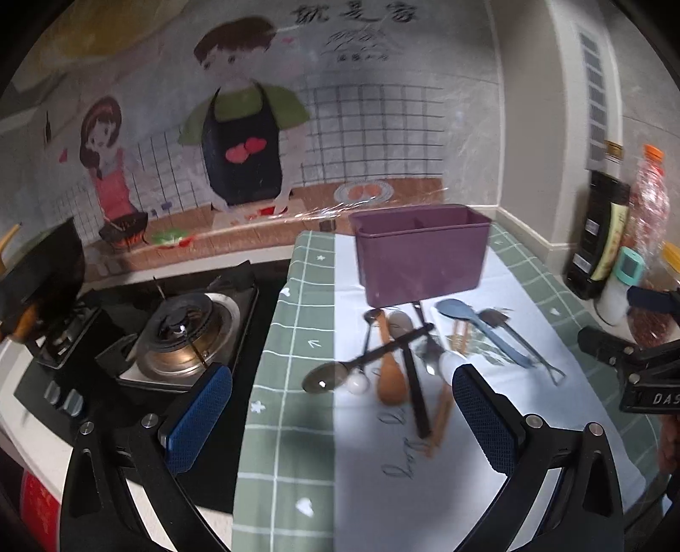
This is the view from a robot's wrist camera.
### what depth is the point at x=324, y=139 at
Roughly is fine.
43 cm.

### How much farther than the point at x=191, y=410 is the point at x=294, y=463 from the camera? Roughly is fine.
11 cm.

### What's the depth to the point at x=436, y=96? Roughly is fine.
38 cm.

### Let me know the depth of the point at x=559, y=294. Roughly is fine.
30 cm.

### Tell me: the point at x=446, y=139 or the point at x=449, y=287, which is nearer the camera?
The point at x=449, y=287.

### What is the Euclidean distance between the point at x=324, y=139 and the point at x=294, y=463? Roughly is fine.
49 cm.

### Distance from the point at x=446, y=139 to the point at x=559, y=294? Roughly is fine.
36 cm.

